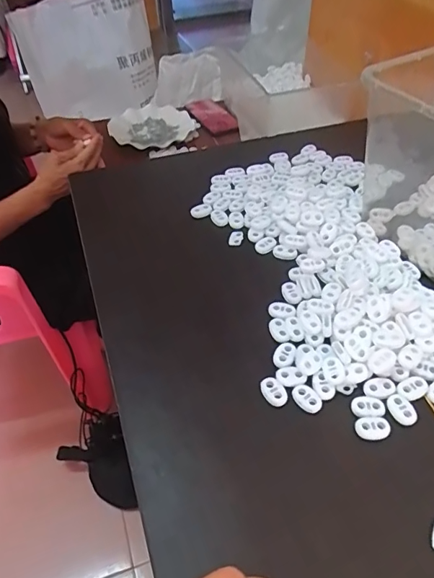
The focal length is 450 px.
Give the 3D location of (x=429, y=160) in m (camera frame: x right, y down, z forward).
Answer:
(0.234, -0.142, 0.498)

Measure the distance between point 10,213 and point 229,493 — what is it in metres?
0.683

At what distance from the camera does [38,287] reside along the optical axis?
83.0 cm

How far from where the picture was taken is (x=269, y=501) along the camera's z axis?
28.1cm

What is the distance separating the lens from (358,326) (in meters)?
0.347

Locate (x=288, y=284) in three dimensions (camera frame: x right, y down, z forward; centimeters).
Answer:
(6.2, -0.4, 39.2)

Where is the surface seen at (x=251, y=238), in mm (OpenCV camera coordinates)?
(33, -49, 441)

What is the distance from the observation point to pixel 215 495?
11.18 inches

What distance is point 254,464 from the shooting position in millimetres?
294

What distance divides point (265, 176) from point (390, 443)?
315 millimetres

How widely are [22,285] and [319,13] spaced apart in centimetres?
88.3

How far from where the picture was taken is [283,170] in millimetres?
515

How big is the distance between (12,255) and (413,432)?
70.8 centimetres

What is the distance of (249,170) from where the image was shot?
50.5cm

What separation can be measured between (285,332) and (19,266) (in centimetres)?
59.8

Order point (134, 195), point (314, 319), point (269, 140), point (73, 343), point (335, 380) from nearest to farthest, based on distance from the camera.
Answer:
point (335, 380)
point (314, 319)
point (134, 195)
point (269, 140)
point (73, 343)

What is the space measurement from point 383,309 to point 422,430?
0.095 m

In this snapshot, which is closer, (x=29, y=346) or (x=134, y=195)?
(x=134, y=195)

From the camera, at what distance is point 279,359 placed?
1.118ft

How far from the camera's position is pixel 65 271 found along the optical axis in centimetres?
79.6

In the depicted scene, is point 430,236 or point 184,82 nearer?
point 430,236

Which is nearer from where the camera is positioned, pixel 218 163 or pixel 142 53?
pixel 218 163

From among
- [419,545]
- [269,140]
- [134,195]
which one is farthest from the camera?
[269,140]
